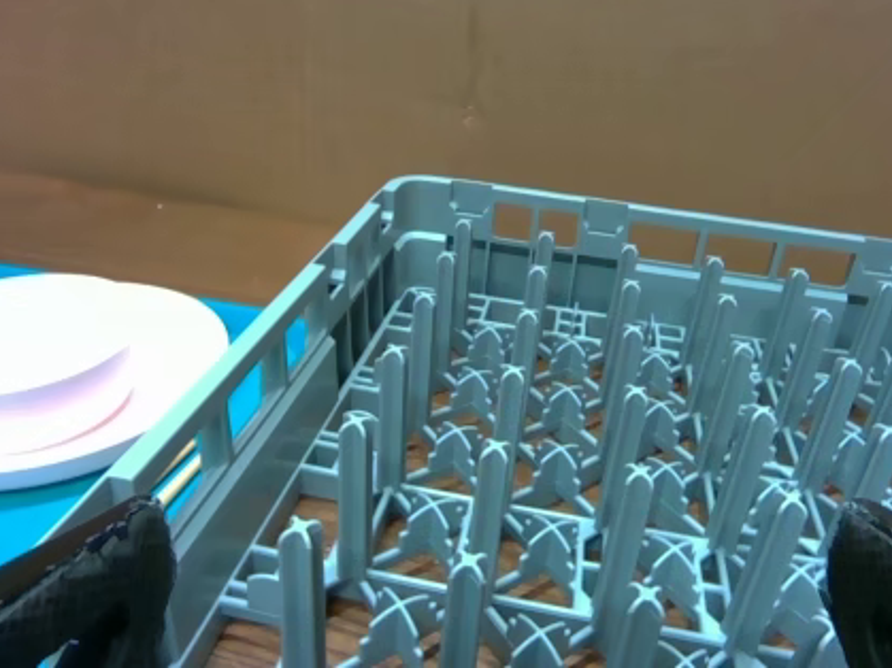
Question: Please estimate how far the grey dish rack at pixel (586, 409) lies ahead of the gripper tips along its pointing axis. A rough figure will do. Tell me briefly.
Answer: About 26 cm, forward only.

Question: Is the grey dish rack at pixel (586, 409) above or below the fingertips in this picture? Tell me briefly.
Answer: In the picture, the grey dish rack at pixel (586, 409) is above the fingertips.

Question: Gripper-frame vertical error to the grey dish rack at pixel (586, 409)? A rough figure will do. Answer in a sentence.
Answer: Move 16 cm down.

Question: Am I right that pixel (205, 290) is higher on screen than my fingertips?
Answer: Yes.

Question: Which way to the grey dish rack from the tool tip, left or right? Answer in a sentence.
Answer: That's right.

